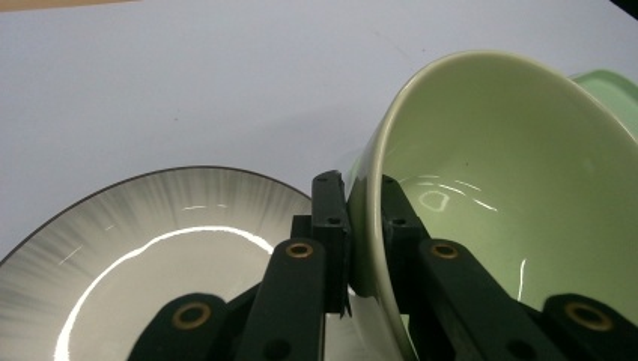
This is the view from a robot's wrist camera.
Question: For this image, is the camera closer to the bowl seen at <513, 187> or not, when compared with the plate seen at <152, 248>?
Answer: yes

